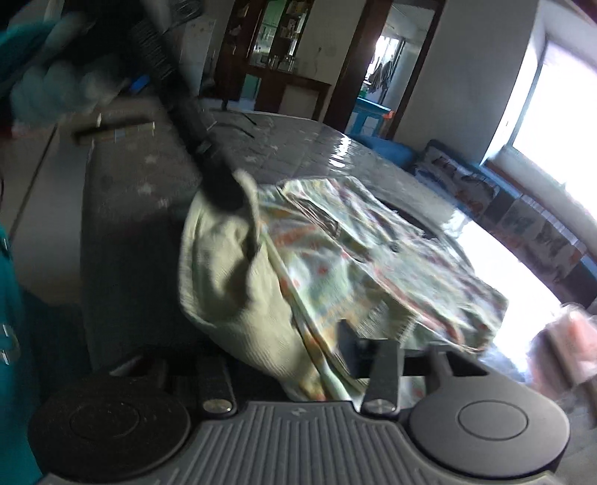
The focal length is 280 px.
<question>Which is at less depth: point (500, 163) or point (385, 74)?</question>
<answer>Point (500, 163).</answer>
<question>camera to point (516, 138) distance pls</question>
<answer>About 2.04 metres.</answer>
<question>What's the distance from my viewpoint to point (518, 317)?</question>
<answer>About 0.34 metres.</answer>
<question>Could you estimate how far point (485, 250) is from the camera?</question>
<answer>About 0.50 metres.</answer>
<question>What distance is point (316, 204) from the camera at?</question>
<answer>About 0.40 metres.</answer>
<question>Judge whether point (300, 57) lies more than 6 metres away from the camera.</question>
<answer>No.</answer>
